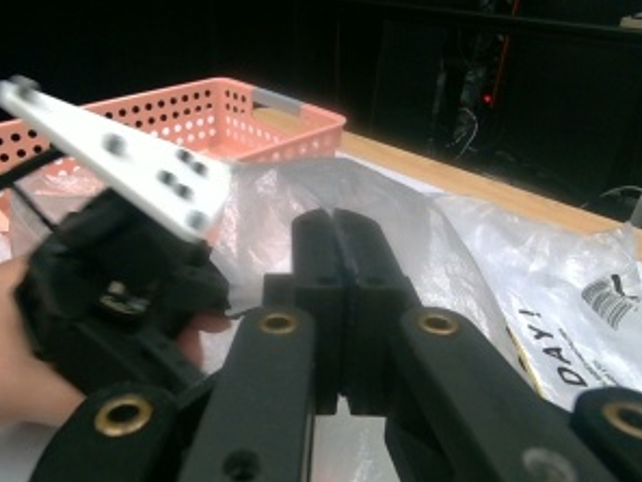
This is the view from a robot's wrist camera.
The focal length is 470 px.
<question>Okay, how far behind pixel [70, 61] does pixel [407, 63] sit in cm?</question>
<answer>45.7</answer>
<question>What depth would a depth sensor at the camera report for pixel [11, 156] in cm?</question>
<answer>41.6</answer>
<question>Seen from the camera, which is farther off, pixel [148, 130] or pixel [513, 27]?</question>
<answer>pixel [513, 27]</answer>
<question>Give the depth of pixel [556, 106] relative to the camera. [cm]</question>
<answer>168.6</answer>
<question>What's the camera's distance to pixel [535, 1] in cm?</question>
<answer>177.6</answer>
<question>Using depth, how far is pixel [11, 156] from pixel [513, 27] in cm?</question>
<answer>98.9</answer>
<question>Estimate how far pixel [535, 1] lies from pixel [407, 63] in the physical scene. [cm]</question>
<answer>66.2</answer>
